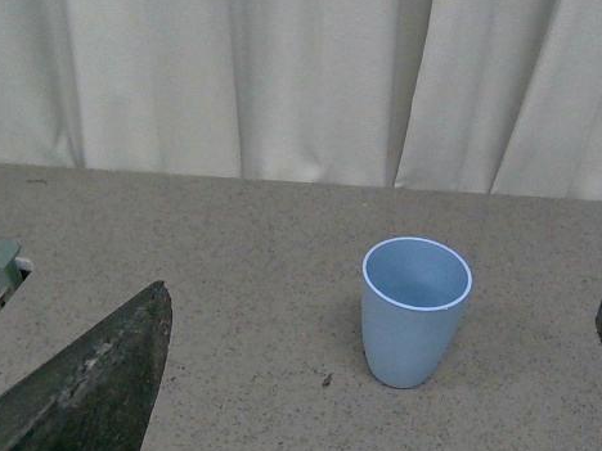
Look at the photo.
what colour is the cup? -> the cup is light blue.
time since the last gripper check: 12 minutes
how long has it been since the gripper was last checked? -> 12 minutes
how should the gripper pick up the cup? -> close the jaws gently around its sides and keep it upright in case there's something inside.
Let me know how far beyond the blue cup @ (412, 310) the point at (513, 95) sits along the viewing direction. Use metres. Round it. -> 0.26
If you measured from the camera, would the point at (220, 264) or the point at (408, 262) be closer? -> point at (408, 262)
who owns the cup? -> can't tell from a photo
Taking 0.89 m as the threshold, is the point at (55, 143) beyond it from the camera? True or false? -> False.
